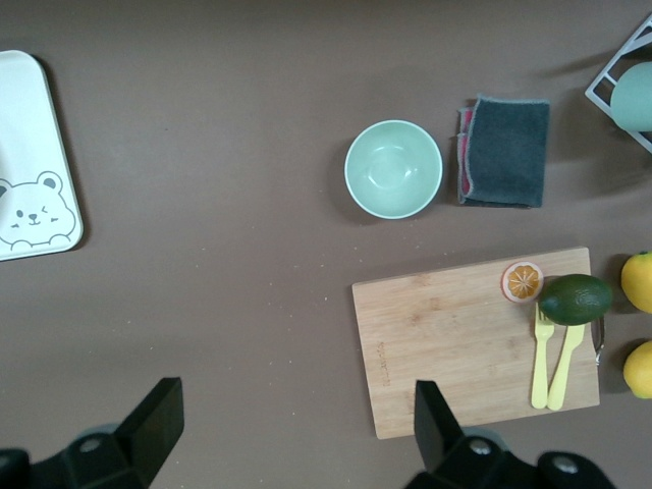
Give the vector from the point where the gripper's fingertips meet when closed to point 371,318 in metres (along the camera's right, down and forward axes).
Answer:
(0.071, 0.041, 0.389)

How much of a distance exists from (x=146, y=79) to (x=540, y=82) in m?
0.525

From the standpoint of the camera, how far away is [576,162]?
1.744 feet

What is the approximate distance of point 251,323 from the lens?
571 millimetres

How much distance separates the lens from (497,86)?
0.519 meters

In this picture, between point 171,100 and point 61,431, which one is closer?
point 171,100

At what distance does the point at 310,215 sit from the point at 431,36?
0.284m

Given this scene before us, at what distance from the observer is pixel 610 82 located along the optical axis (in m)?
0.512

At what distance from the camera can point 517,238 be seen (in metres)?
0.547

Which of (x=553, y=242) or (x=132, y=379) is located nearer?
(x=553, y=242)

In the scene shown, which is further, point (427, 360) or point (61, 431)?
point (61, 431)

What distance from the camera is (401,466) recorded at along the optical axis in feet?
1.967

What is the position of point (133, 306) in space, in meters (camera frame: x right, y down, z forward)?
(-0.283, 0.087, 0.570)

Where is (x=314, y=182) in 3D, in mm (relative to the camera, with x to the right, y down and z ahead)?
(-19, -87, 541)

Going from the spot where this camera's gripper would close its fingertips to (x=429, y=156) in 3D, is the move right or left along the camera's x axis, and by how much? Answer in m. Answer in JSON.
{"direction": "right", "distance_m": 0.137}

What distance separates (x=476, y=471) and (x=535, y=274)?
0.506 meters

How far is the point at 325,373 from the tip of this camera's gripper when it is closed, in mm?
435

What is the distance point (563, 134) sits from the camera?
1.729ft

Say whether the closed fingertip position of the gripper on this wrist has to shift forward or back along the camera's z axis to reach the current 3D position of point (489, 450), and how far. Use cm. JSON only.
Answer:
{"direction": "back", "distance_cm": 6.2}

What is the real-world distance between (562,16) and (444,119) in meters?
0.197

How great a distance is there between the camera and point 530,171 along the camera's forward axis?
1.689 ft

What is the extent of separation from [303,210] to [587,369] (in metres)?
0.465

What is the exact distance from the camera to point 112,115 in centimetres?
53.1

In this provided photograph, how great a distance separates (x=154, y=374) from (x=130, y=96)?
398 millimetres

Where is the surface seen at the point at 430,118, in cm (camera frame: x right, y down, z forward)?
(13.6, -17.1, 52.6)
